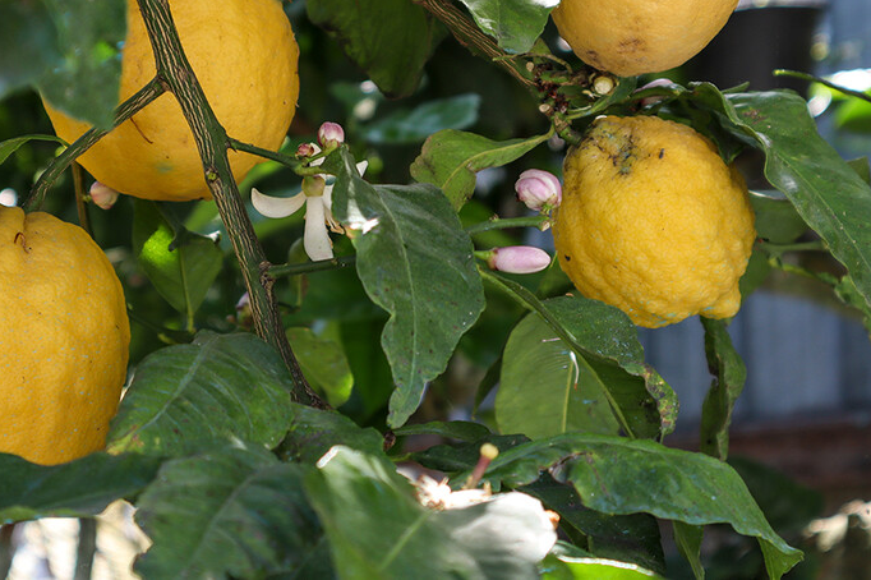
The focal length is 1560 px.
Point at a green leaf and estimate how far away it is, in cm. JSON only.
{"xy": [411, 275], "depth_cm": 40.9}
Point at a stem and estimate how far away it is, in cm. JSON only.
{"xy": [192, 114], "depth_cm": 43.9}
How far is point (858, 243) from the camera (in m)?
0.463
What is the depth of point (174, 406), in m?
0.398
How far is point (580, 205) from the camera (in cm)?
50.2
